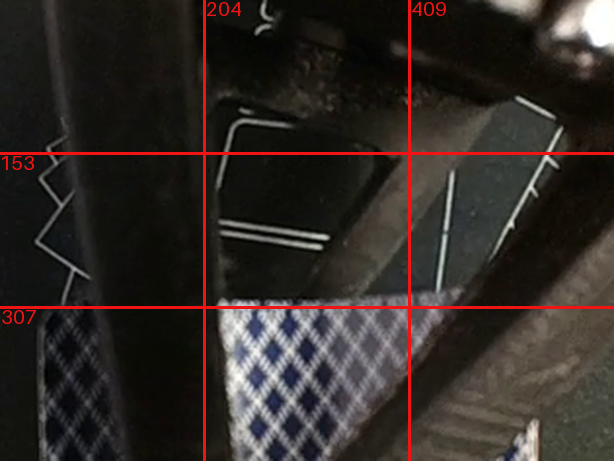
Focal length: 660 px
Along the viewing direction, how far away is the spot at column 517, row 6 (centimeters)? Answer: 4.3 cm from the camera.
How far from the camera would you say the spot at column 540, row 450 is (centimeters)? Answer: 15.5 cm.
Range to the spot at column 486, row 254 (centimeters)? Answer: Maybe 17.4 cm.
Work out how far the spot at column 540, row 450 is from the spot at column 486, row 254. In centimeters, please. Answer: Best guess: 5.4 cm.
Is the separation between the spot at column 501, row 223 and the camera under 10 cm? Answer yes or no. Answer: No.
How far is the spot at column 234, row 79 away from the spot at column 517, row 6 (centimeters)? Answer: Close to 8.2 cm.
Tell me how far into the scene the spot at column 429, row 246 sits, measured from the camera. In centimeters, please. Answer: Around 17.6 cm.
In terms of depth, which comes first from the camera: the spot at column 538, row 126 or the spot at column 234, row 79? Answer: The spot at column 234, row 79 is the nearer one.
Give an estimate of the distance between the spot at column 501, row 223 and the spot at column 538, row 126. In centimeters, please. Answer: ~3.4 cm
